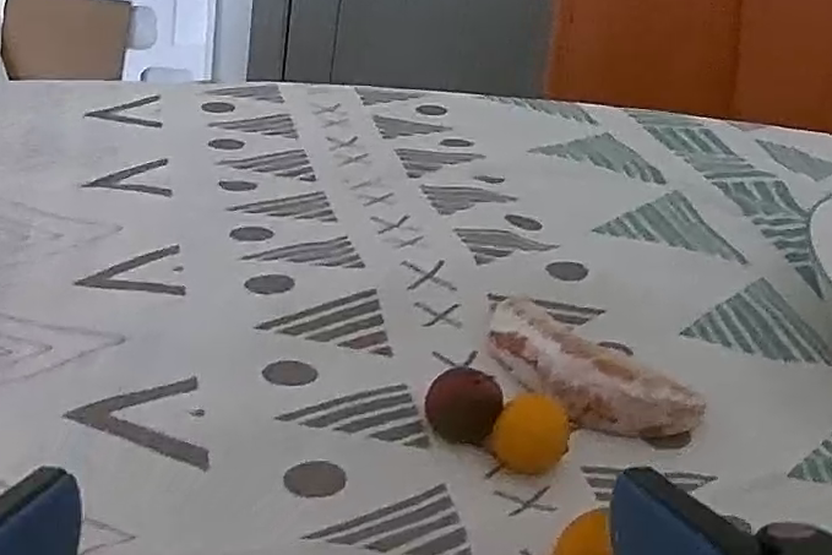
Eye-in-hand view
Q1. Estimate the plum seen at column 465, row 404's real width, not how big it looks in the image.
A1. About 24 millimeters

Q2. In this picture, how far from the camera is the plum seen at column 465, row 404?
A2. About 285 millimeters

